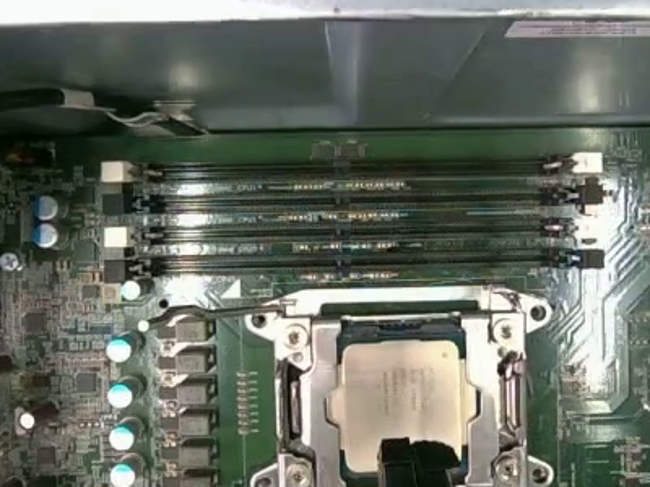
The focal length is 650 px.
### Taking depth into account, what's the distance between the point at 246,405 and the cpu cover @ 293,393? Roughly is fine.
2 cm

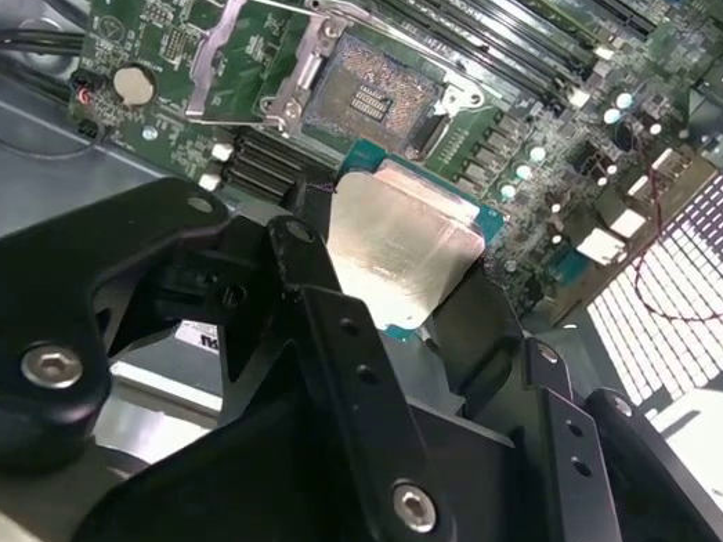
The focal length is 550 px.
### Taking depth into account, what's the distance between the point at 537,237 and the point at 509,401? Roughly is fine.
25 cm

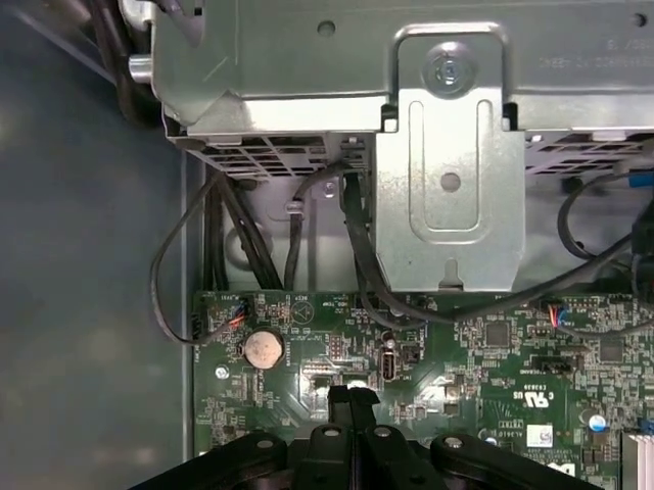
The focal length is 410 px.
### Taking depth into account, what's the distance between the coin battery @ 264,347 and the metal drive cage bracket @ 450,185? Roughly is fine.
13 cm

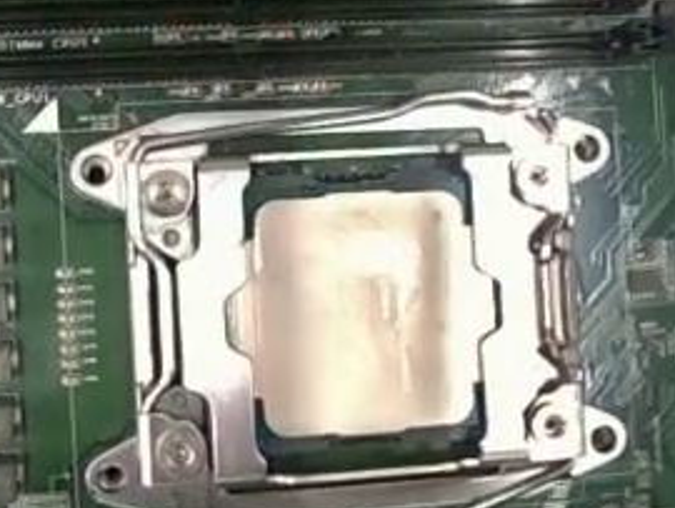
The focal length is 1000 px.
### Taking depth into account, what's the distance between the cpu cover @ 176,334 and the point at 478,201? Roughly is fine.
6 cm

